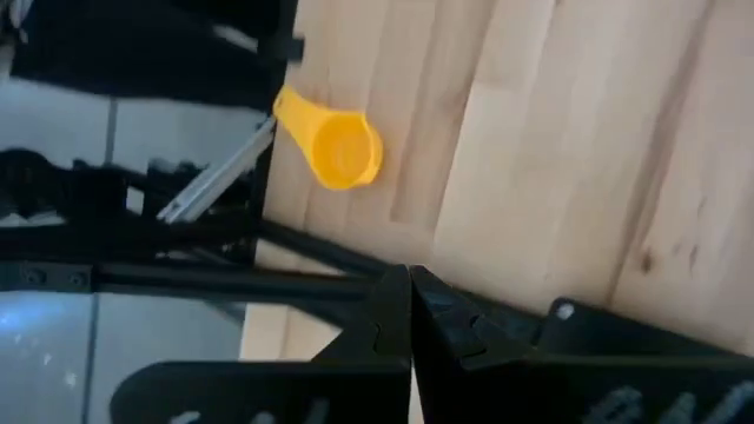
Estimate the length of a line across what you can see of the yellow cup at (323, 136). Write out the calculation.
True size ~ 6.3 cm
Opposite edges: (301, 151), (358, 113)
Size in pixels = sqrt((358 - 301)**2 + (151 - 113)**2) = 69 px
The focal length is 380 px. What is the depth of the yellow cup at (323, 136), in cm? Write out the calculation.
Depth = focal length * true size / size in pixels = 380 * 6.3 / 69 = 34.7 cm
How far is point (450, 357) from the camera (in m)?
0.066
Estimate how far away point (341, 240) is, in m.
0.374
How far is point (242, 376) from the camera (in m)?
0.035
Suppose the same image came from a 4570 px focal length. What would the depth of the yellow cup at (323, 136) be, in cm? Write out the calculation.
Depth = focal length * true size / size in pixels = 4570 * 6.3 / 69 = 417.3 cm
